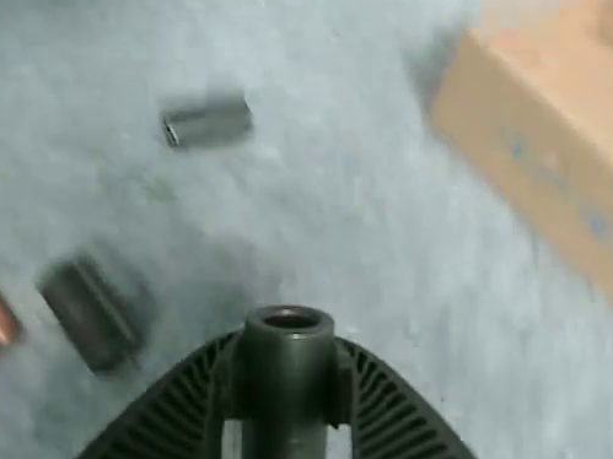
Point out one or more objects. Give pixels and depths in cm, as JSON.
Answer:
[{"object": "sleeve", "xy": [285, 424], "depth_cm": 10.9}]

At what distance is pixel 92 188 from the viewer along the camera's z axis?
0.21m

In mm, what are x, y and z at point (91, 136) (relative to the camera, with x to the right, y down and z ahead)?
(-85, -37, 223)

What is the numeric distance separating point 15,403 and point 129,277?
0.05 m

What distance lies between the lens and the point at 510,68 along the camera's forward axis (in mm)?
218

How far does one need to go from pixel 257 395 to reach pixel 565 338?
0.16 metres

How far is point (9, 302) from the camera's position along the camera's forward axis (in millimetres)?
183

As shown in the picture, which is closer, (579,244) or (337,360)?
(337,360)

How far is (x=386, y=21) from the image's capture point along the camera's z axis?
0.30m

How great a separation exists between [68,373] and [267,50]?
0.17 metres

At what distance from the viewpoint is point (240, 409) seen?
0.11 metres

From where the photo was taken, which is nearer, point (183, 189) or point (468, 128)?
point (183, 189)

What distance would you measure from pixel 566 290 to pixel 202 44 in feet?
0.64

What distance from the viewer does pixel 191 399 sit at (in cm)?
10.0

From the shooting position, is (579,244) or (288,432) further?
(579,244)

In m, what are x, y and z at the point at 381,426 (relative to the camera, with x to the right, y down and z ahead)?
(0.013, 0.034, 0.095)

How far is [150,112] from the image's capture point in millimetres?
236

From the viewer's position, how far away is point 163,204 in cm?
21.3
